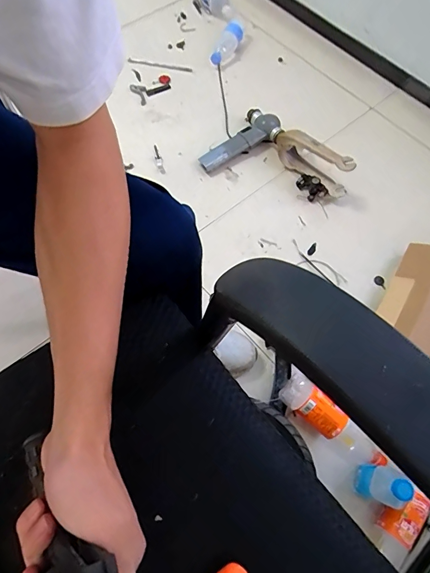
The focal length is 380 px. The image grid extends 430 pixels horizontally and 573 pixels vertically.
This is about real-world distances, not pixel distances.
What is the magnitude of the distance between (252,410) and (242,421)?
16 mm

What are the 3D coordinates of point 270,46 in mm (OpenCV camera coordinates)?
(179, -774, 1234)

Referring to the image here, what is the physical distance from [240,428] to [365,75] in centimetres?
119.0

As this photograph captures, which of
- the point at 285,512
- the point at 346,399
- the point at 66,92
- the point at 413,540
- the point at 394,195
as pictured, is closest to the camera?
the point at 346,399

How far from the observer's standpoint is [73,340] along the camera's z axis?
266 millimetres

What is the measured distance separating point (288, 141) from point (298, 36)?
16.35 inches

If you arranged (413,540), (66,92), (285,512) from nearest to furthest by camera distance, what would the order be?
(66,92) < (285,512) < (413,540)

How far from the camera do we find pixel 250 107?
110.7 cm

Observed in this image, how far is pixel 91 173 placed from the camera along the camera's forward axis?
291 mm

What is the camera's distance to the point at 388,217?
3.743ft

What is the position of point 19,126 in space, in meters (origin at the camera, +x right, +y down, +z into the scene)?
(-0.215, -0.176, 0.421)

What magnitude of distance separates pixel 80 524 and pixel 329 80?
1288 mm

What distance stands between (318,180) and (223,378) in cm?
77.2

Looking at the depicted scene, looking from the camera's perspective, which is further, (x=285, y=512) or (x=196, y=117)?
(x=196, y=117)

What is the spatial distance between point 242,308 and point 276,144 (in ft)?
3.136

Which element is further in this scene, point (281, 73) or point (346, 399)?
point (281, 73)

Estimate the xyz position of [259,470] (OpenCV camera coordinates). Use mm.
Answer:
(39, 162, 337)

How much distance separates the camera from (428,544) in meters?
0.716

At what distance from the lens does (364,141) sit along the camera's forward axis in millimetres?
1183

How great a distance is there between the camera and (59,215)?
0.939 ft

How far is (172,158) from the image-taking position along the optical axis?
3.510ft

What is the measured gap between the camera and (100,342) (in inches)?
10.68

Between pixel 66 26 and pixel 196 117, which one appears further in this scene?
pixel 196 117
